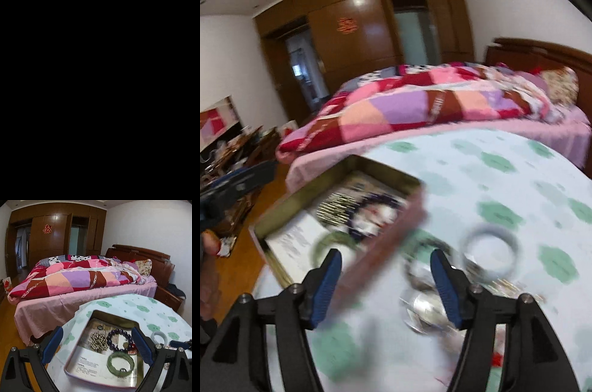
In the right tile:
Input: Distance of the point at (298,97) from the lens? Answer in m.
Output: 3.016 m
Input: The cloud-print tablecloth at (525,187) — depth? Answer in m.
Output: 0.240 m
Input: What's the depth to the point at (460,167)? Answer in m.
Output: 0.298 m
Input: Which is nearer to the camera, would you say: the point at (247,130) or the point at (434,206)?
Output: the point at (434,206)
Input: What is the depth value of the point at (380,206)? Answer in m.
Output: 0.258 m
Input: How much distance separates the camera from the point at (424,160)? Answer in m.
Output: 0.326 m
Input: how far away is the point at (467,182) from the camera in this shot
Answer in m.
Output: 0.271 m
